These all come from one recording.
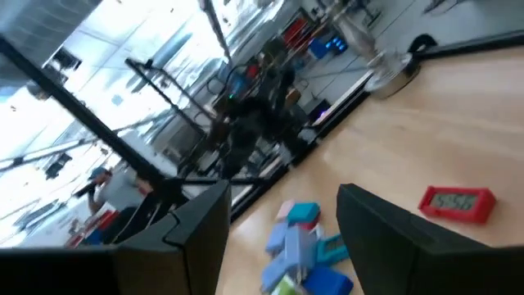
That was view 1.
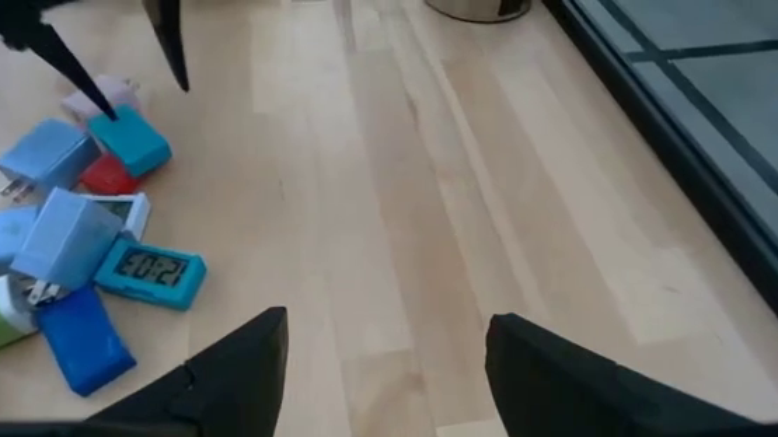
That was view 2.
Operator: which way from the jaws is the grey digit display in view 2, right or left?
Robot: left
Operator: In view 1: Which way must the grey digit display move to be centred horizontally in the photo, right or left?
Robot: left
